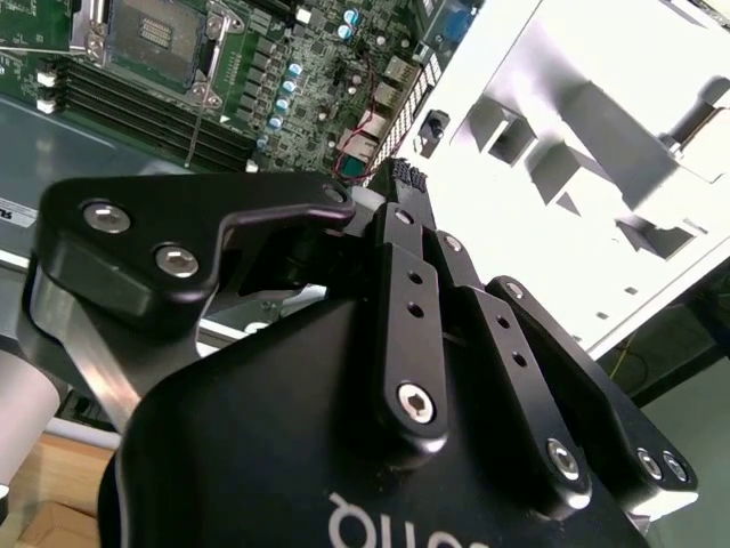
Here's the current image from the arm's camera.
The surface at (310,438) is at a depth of 6.5 cm.
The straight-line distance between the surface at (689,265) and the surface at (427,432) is 47.0 cm.
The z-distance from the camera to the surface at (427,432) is 6.6 cm.
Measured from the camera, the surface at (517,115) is 33.0 cm away.
